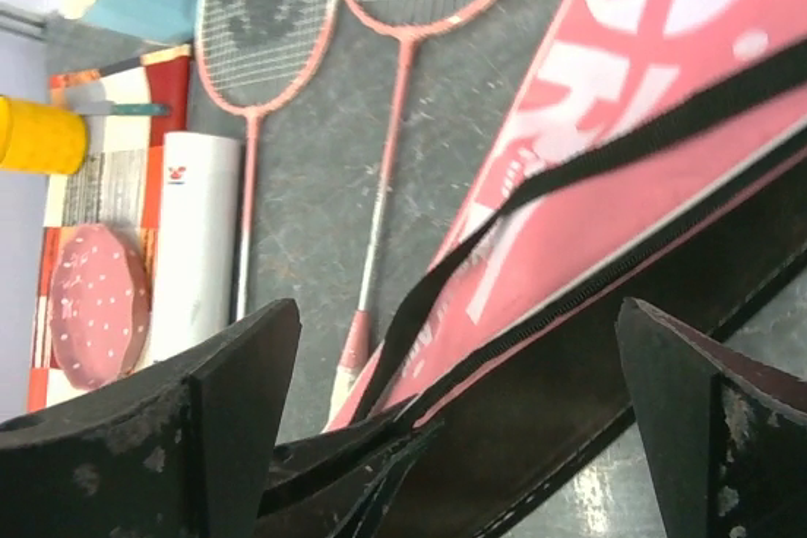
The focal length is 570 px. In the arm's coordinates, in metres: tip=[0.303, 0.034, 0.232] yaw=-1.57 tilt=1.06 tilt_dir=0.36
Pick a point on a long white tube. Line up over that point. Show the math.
Long white tube: at (198, 233)
Spot straight below the gripper: (664, 296)
Gap right in the picture ≈ -0.391 m
Gap up in the picture ≈ 0.057 m
Picture right, in the arm's axes = (cos(yaw), sin(yaw)) = (cos(-1.57), sin(-1.57)) = (0.001, -1.000)
Picture up, in the arm's axes = (-sin(yaw), cos(yaw)) = (1.000, 0.001)
Move = gap right × picture right + gap up × picture up = -0.391 × (0.001, -1.000) + 0.057 × (1.000, 0.001) = (0.057, 0.391) m
Goal = tip + move = (0.303, 0.034) + (0.057, 0.391) = (0.360, 0.425) m
Distance to move = √(0.057² + 0.391²) = 0.395 m
Lined up before moving (within 0.02 m)? 0.395 ≥ 0.02, so no
